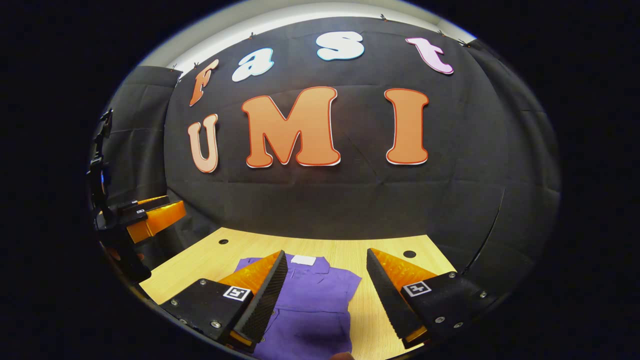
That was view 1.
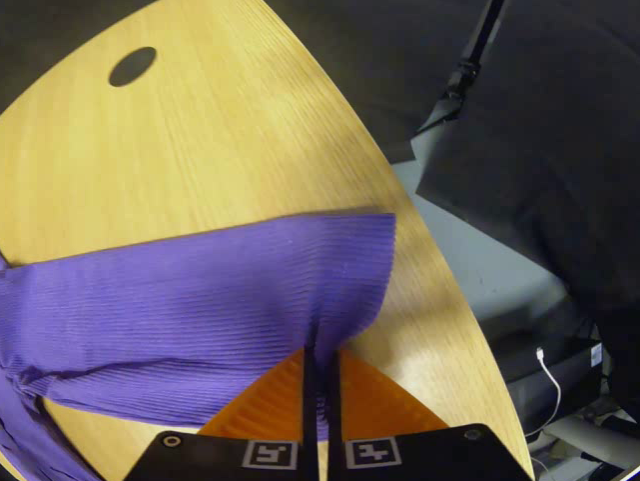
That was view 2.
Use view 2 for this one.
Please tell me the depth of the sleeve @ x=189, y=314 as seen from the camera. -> 6.8 inches.
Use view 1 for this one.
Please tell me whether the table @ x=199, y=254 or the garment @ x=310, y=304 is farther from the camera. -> The table.
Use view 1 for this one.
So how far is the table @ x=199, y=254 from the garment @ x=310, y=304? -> 20.5 inches.
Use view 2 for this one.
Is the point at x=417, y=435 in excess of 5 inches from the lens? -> No.
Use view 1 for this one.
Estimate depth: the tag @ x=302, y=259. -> 20.4 inches.
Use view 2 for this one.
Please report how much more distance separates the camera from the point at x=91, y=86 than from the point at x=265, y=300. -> 2.3 inches.
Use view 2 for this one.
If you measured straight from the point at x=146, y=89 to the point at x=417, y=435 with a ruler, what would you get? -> 12.1 inches.
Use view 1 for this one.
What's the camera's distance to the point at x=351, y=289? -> 14.0 inches.
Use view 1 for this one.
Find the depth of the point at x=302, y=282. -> 15.1 inches.
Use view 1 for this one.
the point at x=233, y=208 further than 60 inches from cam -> No.
